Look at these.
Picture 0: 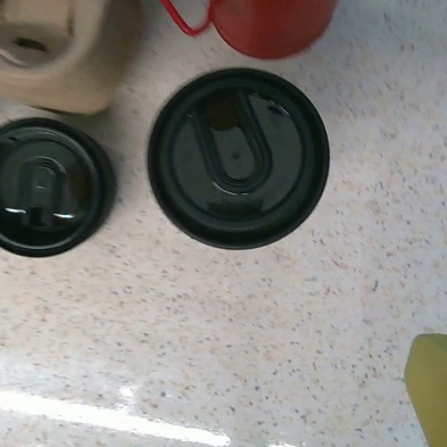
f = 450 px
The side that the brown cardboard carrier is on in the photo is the left.
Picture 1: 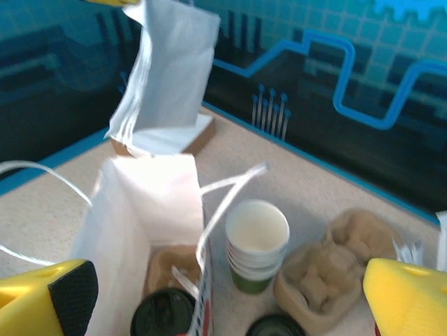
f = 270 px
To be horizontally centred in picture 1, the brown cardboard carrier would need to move left.
